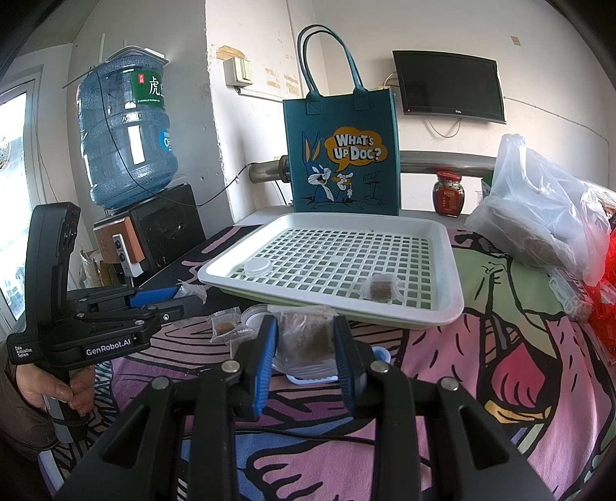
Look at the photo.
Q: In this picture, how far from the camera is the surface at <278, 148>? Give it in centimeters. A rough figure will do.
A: 81
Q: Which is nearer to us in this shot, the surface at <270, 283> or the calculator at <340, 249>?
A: not in frame
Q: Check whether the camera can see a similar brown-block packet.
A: yes
